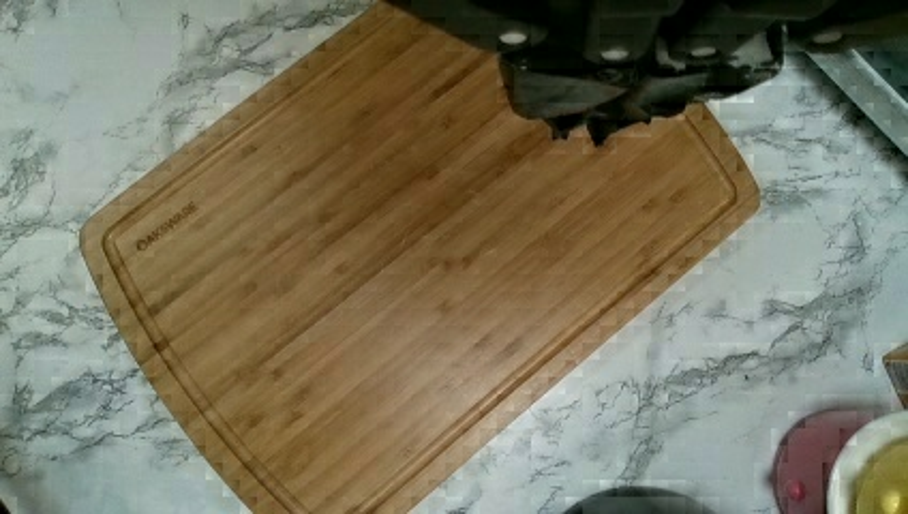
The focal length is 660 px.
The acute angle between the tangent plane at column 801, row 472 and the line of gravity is 1 deg.
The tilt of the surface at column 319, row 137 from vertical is 88 deg.
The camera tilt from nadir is 11 deg.
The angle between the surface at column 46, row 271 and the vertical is 90 deg.
